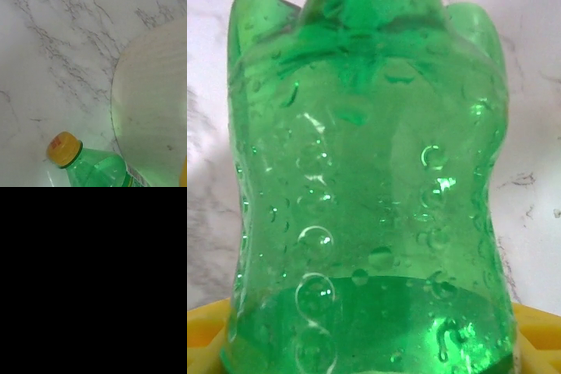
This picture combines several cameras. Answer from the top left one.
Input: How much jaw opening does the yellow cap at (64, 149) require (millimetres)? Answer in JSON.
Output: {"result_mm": 27}
